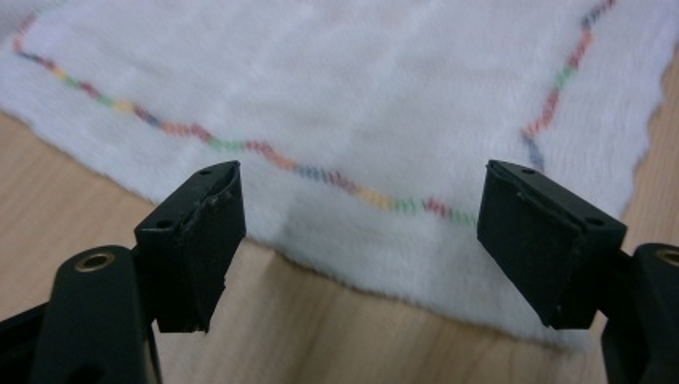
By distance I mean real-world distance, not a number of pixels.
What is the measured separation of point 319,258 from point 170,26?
0.430 feet

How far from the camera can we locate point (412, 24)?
0.481ft

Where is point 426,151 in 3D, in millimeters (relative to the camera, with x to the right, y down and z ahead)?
(31, -15, 124)

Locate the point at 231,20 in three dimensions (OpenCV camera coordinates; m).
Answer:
(-0.050, -0.079, 0.158)

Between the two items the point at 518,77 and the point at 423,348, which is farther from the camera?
the point at 518,77

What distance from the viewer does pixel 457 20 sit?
146mm

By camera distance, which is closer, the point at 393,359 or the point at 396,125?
the point at 393,359

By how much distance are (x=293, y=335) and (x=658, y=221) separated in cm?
11.8

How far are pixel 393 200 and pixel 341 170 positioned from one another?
0.021 m

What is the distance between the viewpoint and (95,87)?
150mm

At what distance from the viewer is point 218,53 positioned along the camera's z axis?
151 millimetres

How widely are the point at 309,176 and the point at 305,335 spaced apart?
52 millimetres

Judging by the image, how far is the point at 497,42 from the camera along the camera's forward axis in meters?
0.139

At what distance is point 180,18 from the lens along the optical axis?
162 mm

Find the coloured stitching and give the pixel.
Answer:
(321, 175)

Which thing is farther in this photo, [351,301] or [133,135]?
[133,135]

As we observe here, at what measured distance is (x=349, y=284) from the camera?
10.9 cm

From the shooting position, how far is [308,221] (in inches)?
4.65
